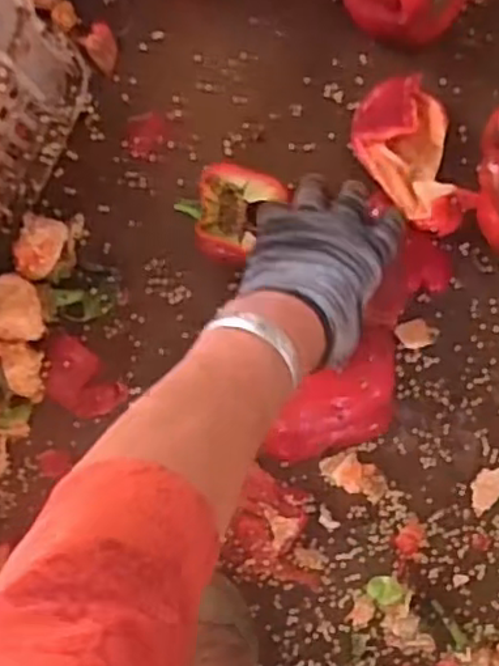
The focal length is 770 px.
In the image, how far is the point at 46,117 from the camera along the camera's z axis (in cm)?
66.1

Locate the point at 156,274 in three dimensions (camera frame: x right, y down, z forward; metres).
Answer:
(-0.073, -0.042, 0.655)

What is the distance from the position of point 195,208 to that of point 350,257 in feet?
0.48

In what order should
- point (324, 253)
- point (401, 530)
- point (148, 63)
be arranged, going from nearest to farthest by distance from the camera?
point (324, 253) < point (401, 530) < point (148, 63)

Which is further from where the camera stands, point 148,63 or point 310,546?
point 148,63

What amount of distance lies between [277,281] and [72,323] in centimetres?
23.5

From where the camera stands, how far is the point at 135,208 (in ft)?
2.18

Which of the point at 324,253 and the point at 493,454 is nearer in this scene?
the point at 324,253

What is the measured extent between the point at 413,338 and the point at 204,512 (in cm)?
32.3

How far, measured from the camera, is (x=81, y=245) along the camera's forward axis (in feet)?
2.18

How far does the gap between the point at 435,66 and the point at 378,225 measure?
0.17 m

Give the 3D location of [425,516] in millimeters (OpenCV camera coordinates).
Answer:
(141, 146, 592)

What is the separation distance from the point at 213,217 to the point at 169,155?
3.73 inches

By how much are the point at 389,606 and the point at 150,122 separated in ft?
1.41

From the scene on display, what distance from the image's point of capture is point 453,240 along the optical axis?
61.9cm

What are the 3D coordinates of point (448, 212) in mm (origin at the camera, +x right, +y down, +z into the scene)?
(150, -85, 597)

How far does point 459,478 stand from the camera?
1.944 feet

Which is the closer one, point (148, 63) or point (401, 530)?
point (401, 530)

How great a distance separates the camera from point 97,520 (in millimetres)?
285

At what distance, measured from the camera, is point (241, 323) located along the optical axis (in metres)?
0.43

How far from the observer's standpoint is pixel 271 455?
0.61 meters

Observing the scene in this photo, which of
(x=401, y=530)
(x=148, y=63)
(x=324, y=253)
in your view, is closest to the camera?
(x=324, y=253)

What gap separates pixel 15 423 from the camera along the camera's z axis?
64.9 cm
